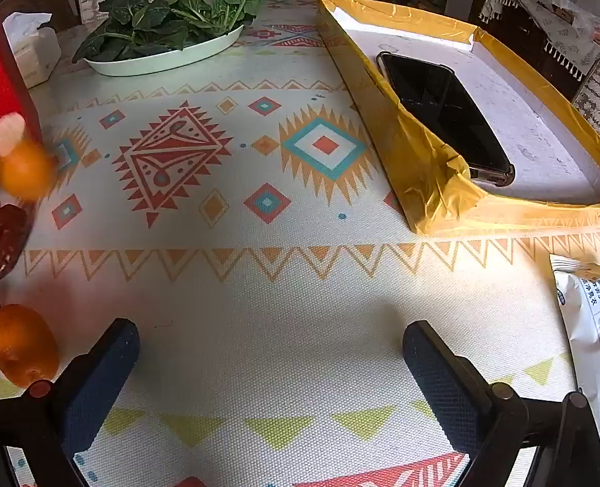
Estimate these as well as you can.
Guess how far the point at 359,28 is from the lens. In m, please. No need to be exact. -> 0.31 m.
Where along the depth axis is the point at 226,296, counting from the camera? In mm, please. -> 124 mm.
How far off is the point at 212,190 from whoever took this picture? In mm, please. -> 155 mm.
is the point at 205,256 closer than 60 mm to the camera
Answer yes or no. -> No.
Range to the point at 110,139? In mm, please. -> 176 mm.
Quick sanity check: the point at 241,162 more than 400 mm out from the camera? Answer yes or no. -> No.
